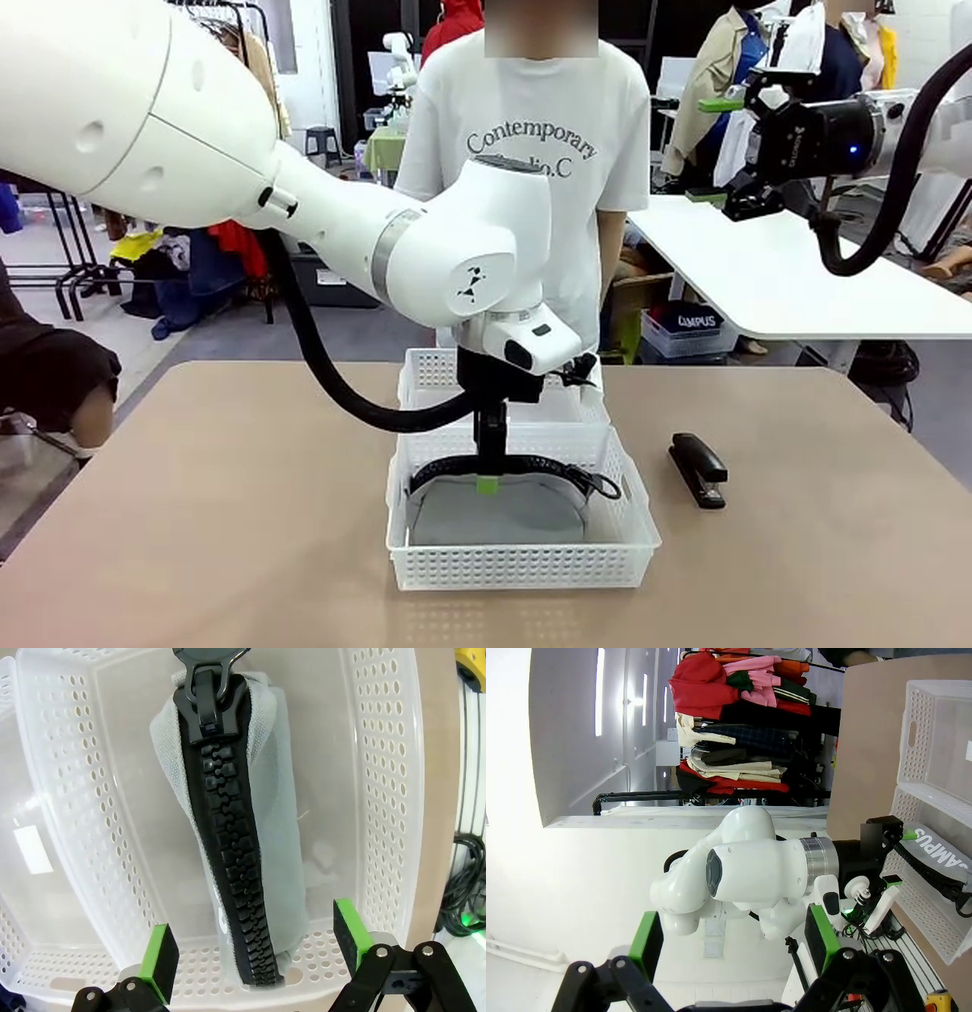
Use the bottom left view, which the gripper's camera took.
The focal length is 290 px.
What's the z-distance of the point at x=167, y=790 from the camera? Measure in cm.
about 21.7 centimetres
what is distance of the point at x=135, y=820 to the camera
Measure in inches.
about 8.9 inches
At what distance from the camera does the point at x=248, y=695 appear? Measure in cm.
about 11.8 centimetres
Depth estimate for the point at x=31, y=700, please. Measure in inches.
about 4.9 inches
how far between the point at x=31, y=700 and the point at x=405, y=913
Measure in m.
about 0.274 metres
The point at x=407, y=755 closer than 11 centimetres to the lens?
no
